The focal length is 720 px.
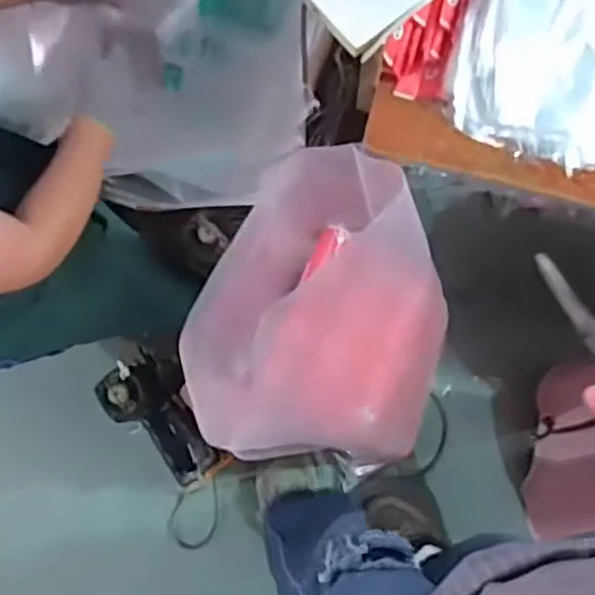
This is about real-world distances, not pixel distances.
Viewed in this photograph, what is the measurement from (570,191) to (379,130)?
22.5 centimetres

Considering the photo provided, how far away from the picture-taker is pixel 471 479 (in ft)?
4.065

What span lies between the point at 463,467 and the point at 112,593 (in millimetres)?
647

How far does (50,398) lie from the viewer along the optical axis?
4.249 ft

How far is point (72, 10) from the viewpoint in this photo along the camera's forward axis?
954 mm

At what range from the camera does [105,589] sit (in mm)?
1284

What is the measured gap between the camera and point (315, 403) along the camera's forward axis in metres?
0.877

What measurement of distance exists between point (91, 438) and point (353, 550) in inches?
28.21

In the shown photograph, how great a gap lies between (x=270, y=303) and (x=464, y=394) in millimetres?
553

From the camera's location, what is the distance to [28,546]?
1279 mm

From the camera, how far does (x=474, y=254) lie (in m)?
1.337

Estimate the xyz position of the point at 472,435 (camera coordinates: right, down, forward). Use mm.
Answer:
(304, 236, 1260)

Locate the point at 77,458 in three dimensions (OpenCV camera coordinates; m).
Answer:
(-0.392, 0.285, 1.306)

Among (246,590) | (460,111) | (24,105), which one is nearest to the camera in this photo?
(460,111)

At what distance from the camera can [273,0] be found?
3.250ft

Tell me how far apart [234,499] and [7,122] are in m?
0.724

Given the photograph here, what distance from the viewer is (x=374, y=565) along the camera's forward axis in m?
0.727

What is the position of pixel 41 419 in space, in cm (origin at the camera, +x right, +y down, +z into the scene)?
(-45.4, 21.3, 129.4)

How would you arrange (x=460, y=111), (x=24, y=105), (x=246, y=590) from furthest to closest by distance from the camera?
(x=246, y=590)
(x=24, y=105)
(x=460, y=111)

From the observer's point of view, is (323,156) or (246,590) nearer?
(323,156)

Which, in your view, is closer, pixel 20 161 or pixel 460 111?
pixel 460 111

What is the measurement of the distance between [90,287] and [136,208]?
0.452 ft
